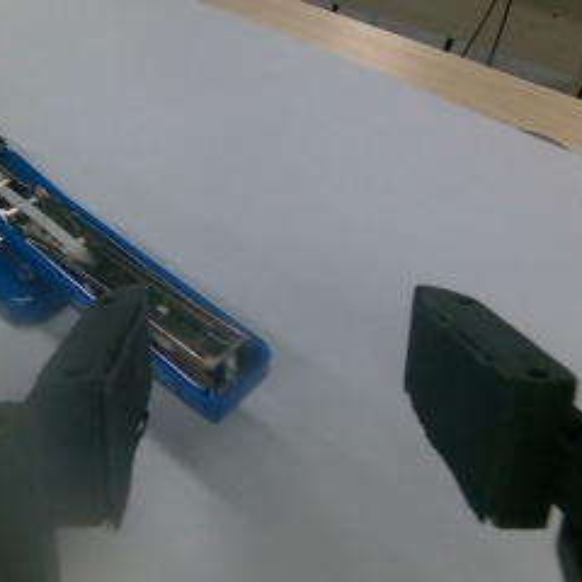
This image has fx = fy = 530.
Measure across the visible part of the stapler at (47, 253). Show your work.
Physical size ≈ 4.9 cm
Opposite edges: (0, 315), (83, 208)
Apparent size = √((83 − 0)² + (315 − 208)²) = 135 px
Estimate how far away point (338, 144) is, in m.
0.268
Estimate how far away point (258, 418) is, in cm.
16.8
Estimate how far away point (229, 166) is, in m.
0.255
